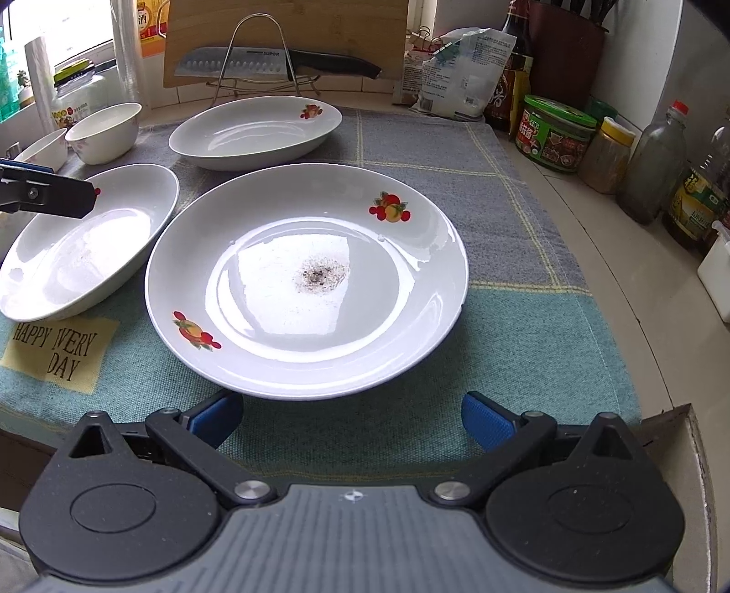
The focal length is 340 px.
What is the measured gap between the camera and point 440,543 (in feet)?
0.138

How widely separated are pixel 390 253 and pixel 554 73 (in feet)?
1.425

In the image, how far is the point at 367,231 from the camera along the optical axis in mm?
229

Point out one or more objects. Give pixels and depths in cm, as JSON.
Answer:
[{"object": "stained plate", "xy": [306, 278], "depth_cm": 20.1}, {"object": "cloth", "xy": [525, 329], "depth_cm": 19.5}]

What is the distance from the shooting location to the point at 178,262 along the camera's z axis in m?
0.183

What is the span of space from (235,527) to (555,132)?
1.497ft

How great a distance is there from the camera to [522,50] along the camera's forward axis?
0.317 meters

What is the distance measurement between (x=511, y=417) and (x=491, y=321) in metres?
0.110

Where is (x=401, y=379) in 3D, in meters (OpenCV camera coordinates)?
(0.025, 0.035, 0.170)

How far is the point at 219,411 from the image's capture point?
0.109 metres

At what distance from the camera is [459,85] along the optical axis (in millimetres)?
375

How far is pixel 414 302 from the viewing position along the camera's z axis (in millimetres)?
186

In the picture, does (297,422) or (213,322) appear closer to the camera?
(297,422)

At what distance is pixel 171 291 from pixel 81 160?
33.6cm

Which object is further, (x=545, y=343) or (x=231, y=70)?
(x=231, y=70)

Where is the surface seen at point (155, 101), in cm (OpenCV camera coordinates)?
(-36.2, -38.5, 45.4)

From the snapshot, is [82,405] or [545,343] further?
[545,343]

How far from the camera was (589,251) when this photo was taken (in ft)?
0.842
